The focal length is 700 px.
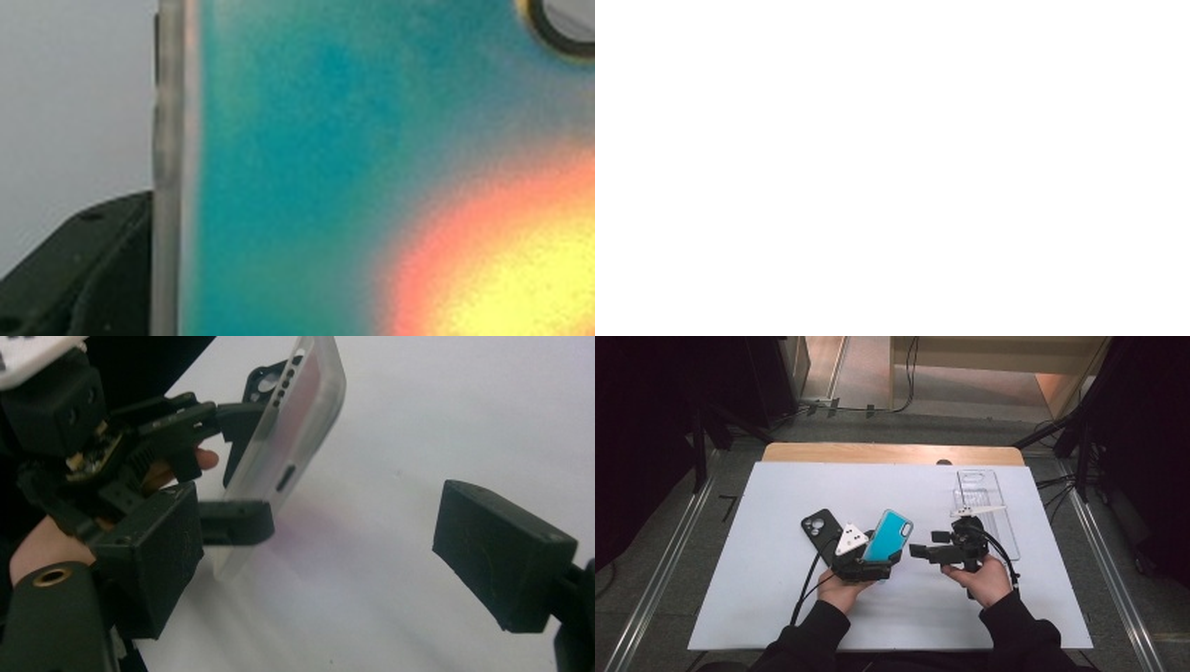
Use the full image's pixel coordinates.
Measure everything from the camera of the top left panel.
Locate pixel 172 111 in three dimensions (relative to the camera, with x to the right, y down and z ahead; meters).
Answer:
(-0.014, -0.006, 0.085)

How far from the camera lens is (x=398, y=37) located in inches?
3.33

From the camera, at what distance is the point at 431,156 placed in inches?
3.20

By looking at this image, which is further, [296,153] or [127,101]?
[127,101]

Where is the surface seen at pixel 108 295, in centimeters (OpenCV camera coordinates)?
(-2.0, 1.4, 7.7)

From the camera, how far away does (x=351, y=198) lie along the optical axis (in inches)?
3.20

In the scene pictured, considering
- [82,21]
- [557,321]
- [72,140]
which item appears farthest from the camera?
[82,21]

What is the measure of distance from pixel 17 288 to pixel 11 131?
0.185 m

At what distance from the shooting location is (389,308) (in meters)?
0.078

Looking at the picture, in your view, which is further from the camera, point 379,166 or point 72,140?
point 72,140

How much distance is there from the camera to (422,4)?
8.5 centimetres

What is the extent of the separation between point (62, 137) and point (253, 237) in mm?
182

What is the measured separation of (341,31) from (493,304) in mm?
37

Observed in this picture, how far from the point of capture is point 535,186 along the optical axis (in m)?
0.079

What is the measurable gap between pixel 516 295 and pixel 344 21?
3.8cm

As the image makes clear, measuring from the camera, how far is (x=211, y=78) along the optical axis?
85 millimetres

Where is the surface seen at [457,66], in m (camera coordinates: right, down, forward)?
(0.019, -0.012, 0.083)

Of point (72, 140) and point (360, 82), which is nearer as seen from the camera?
point (360, 82)

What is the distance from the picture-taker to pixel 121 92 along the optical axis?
0.270 meters

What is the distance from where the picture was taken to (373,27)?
0.085 m

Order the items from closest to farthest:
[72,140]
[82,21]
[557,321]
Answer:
[557,321] < [72,140] < [82,21]
